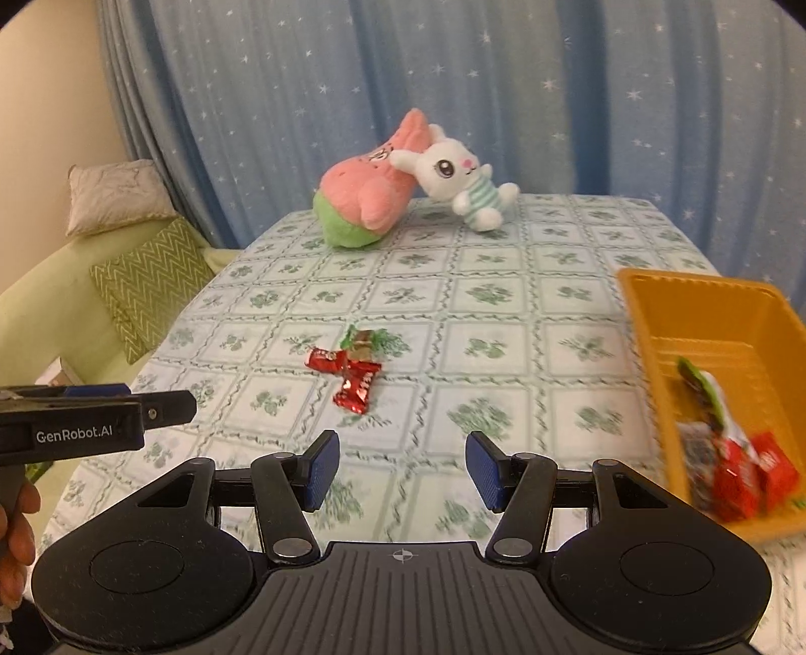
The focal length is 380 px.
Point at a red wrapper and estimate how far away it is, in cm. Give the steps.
Position in the image: (320, 360)
Endpoints: (307, 359), (345, 362)
Size in the image = sqrt((345 - 307)^2 + (362 - 359)^2) = 38 px
True size: about 3.8 cm
Depth = focal length * true size / size in the image = 380 * 3.8 / 38 = 38.0 cm
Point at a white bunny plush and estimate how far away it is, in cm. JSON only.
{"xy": [449, 171], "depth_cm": 48.5}
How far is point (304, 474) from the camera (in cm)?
9.0
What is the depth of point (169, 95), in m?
0.928
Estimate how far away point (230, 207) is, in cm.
120.0
